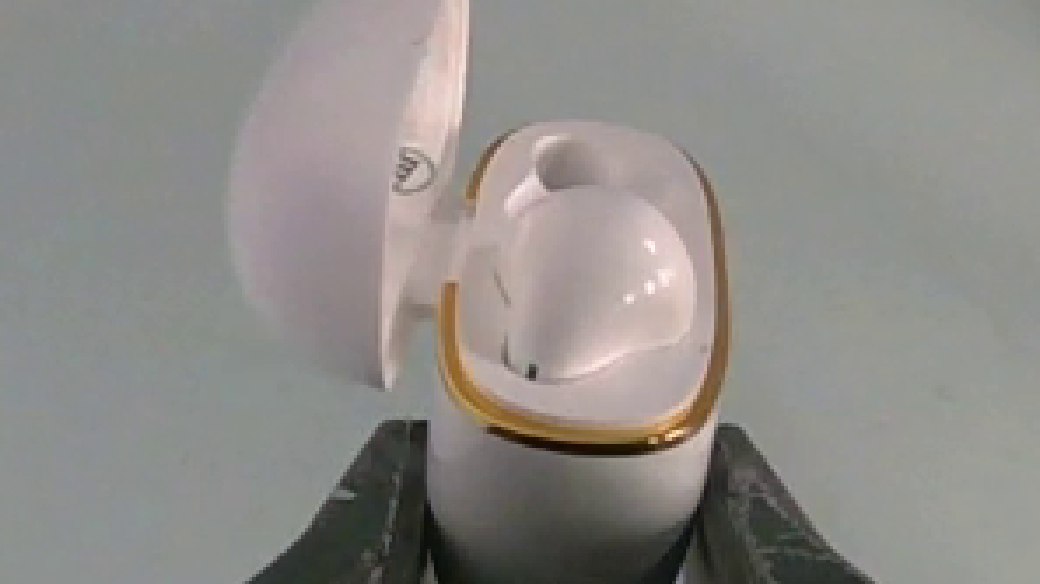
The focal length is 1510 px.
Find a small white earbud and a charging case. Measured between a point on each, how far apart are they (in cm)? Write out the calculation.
Small white earbud: pixel (600, 278), depth ~ 11.2 cm
Charging case: pixel (362, 225), depth ~ 10.7 cm
Offset across the image ~ 1.7 cm
Depth offset = 11.2 - 10.7 = 0.5 cm
Straight-line distance = sqrt(offset across the image**2 + depth offset**2) = sqrt(1.7**2 + 0.5**2) = 1.8 cm
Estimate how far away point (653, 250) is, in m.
0.11
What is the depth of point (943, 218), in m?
0.42
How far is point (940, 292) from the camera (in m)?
0.41
